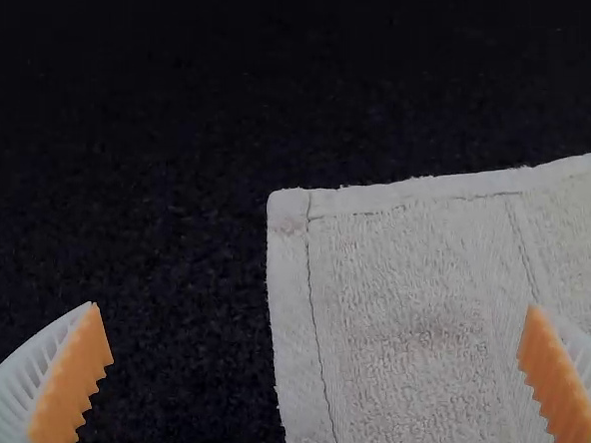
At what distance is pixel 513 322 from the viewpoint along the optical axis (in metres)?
0.156

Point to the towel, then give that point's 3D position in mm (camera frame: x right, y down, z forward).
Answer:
(402, 310), at (32, 27, 160)

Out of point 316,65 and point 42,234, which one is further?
point 316,65

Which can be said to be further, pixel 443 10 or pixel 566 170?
pixel 443 10

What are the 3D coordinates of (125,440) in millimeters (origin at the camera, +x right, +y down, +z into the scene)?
(-51, 64, 143)

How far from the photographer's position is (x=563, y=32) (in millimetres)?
220

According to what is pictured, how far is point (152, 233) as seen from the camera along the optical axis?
0.571ft

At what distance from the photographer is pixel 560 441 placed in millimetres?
92

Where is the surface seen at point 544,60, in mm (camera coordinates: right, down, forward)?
(108, -72, 210)

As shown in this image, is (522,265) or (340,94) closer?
(522,265)

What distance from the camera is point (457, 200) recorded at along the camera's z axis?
17.7cm

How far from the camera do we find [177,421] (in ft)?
0.478

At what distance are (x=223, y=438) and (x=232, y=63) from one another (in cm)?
14.0

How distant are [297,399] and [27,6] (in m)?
0.242

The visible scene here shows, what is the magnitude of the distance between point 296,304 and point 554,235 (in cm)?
9.0

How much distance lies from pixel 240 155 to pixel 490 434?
0.123 m

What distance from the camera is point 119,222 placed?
0.579 feet

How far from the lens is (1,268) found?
0.555 feet
